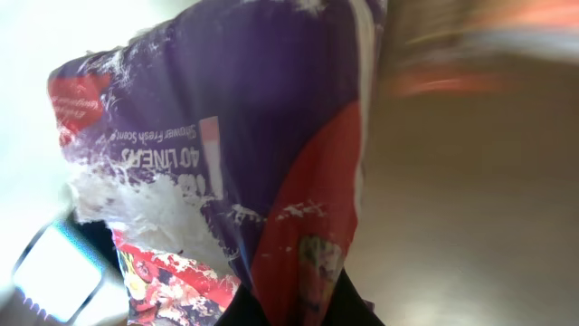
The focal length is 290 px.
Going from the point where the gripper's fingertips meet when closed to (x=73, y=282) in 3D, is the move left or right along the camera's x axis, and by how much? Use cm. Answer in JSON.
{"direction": "left", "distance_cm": 21.2}

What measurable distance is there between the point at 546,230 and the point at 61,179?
46.5 cm

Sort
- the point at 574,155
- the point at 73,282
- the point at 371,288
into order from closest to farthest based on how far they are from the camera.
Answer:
the point at 574,155
the point at 371,288
the point at 73,282

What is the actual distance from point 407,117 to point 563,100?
0.088 metres

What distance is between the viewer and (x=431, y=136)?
209mm

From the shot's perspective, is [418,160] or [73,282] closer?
[418,160]

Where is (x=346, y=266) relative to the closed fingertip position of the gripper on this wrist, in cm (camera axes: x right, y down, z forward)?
(4.9, 5.2, 14.7)

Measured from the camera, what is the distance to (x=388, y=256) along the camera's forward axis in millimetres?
226

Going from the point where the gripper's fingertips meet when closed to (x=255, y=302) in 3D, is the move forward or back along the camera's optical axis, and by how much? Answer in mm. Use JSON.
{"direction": "back", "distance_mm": 32}

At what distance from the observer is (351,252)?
0.784 ft

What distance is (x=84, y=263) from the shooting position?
28.5 cm

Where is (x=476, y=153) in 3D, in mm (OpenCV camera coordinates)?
(129, -6, 198)

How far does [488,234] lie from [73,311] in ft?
1.274

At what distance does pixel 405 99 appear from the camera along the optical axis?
0.704 feet

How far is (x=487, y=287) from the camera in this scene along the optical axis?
199 mm

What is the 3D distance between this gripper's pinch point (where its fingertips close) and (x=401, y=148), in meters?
0.156

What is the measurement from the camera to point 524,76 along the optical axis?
7.24 inches

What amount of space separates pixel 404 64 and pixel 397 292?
0.565 ft

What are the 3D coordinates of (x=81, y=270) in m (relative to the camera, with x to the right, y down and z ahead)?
(-0.199, 0.105, 0.282)

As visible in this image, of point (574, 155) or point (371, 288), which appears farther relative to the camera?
point (371, 288)

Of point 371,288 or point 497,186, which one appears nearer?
point 497,186

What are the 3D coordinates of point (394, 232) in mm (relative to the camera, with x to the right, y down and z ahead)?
(82, 54, 223)

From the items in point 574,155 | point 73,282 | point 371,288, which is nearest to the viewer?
point 574,155

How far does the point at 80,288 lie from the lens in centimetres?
28.9

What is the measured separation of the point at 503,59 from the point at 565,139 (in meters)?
0.061

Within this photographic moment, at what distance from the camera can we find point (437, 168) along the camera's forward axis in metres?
0.209

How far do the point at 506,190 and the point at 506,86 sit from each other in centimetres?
6.8
